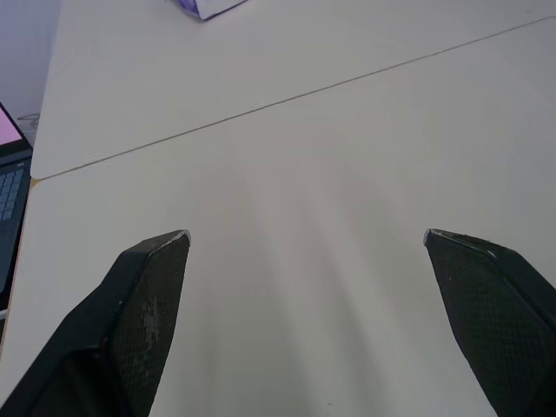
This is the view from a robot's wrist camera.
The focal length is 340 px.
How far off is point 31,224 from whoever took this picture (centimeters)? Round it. The camera is 28 centimeters from point 31,224.
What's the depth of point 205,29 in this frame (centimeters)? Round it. The camera is 39 centimeters from point 205,29.
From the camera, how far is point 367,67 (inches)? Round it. 12 inches or so.
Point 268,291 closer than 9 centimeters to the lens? no
